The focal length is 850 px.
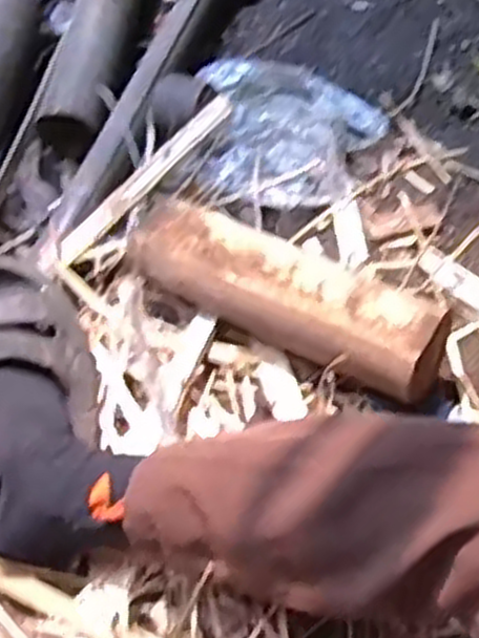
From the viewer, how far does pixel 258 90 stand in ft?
3.048

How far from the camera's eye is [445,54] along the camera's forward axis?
93.9 centimetres

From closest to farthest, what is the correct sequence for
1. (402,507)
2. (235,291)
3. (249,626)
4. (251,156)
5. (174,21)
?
(402,507) → (249,626) → (235,291) → (251,156) → (174,21)

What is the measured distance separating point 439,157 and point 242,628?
503mm

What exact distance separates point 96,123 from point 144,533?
1.542 feet

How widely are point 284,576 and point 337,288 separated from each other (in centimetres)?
27.2

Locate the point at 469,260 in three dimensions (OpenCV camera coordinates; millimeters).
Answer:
(223, -57, 811)

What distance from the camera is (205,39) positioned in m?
0.994

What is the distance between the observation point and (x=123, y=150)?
870mm

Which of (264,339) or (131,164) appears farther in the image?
(131,164)

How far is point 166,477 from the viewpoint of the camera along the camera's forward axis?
0.560 metres

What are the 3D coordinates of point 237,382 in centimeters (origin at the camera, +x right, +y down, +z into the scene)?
(-0.1, 5.6, 74.6)

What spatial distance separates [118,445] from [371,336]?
0.227m

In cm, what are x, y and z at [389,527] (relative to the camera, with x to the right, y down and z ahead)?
(8.6, 12.0, 47.5)

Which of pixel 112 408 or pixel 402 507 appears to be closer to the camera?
pixel 402 507

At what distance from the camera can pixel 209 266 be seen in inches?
29.03

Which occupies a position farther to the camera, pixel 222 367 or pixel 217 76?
pixel 217 76

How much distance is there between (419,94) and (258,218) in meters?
0.246

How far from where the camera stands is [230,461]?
54.7 centimetres

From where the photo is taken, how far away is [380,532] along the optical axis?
47.8cm

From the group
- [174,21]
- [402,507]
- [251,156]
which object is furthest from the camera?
[174,21]

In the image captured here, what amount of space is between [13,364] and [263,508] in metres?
0.271

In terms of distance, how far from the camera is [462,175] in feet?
2.750
